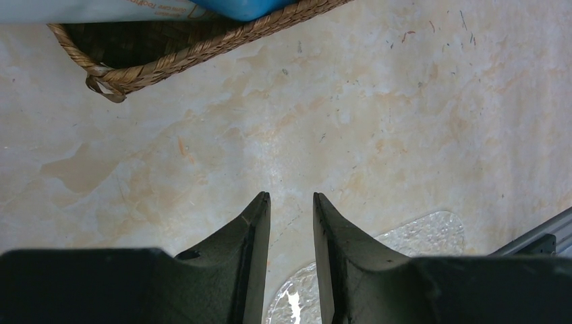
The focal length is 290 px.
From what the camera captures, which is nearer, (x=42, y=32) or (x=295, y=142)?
(x=42, y=32)

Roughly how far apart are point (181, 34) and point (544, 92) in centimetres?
53.0

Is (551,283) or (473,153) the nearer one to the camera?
(551,283)

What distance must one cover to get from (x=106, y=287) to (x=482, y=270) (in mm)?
41

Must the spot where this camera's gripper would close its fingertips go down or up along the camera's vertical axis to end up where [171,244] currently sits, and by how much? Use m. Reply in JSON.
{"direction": "down", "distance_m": 0.044}

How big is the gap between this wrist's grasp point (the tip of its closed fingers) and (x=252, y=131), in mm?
107

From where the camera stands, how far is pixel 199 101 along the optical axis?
0.721ft

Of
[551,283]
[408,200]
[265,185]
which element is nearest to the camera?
[551,283]

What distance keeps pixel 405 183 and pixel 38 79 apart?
33.4cm

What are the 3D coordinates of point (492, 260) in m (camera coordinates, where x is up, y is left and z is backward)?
(-0.011, -0.023, -0.033)

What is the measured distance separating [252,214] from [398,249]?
28.3 cm

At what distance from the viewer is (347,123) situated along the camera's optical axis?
285 millimetres

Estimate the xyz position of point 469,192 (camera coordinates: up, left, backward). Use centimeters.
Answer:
(-4.2, -24.3, -39.3)

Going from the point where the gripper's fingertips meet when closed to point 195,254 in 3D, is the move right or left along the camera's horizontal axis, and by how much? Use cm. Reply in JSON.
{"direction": "left", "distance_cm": 2.4}

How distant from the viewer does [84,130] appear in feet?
0.621

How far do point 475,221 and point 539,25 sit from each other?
298 mm

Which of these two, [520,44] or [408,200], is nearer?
[408,200]

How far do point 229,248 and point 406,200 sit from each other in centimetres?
30.0

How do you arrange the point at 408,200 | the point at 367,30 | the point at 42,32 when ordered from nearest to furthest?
the point at 42,32
the point at 367,30
the point at 408,200

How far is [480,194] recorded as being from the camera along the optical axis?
0.404m

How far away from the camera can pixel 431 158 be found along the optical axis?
347mm

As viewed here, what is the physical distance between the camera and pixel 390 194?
1.062 ft

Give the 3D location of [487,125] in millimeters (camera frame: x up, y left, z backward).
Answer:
(50, -266, -390)

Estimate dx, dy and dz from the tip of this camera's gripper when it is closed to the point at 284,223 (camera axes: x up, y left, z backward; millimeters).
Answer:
(-37, 5, -118)

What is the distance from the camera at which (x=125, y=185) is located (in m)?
0.204

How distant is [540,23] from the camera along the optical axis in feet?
1.368

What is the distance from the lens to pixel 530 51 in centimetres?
41.5
